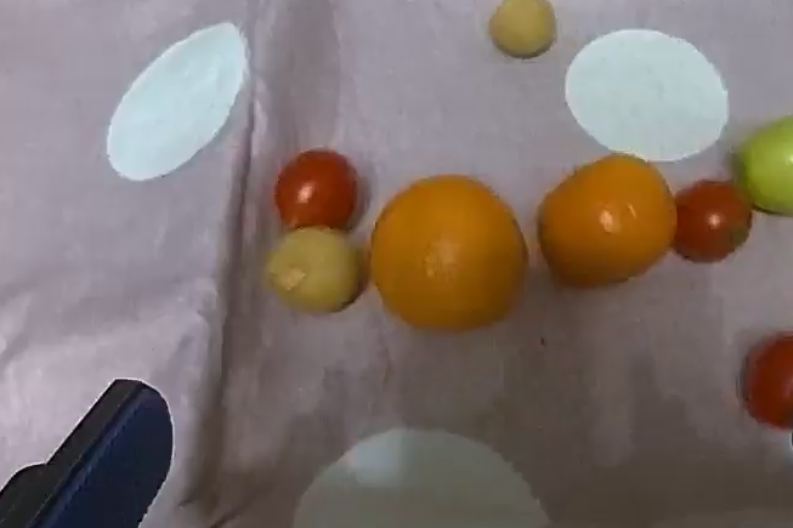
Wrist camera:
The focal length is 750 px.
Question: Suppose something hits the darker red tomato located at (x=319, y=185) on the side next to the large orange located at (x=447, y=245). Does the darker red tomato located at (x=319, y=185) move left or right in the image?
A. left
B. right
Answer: A.

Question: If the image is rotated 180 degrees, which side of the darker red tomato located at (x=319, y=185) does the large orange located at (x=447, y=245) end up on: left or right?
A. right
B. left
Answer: B.

